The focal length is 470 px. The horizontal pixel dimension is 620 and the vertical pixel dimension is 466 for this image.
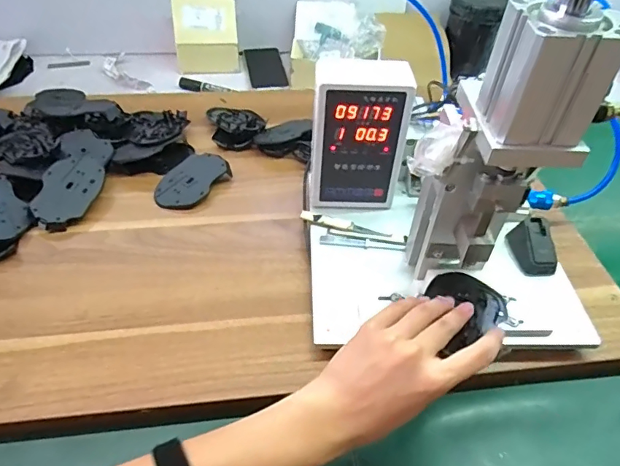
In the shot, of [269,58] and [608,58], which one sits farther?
[269,58]

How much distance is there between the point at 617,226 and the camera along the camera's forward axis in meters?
0.742

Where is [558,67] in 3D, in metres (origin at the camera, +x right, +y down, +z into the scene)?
(0.155, -0.103, 0.295)

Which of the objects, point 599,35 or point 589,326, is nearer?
point 599,35

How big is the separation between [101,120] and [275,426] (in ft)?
1.956

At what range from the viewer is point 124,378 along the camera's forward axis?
478 millimetres

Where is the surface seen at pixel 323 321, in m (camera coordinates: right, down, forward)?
(0.014, 0.095, 0.505)

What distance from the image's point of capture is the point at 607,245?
2.307 ft

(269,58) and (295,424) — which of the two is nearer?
(295,424)

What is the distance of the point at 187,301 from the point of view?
54.9 cm

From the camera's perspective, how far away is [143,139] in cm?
73.8

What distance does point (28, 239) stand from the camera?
23.58 inches

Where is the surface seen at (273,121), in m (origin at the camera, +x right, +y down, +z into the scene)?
(-0.059, -0.183, 0.778)

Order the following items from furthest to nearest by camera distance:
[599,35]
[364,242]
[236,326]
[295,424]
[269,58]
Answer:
[269,58] → [364,242] → [236,326] → [295,424] → [599,35]

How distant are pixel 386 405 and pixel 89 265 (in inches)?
16.28

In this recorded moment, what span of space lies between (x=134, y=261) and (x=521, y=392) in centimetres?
47.2

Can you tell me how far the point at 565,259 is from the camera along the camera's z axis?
60.6cm

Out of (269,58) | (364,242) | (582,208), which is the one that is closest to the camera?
(364,242)

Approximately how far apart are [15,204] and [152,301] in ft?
0.801

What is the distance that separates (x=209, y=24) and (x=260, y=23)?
164 millimetres

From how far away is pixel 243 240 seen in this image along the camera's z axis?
616 millimetres

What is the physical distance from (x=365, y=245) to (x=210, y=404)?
252 mm

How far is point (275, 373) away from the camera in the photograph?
0.484m
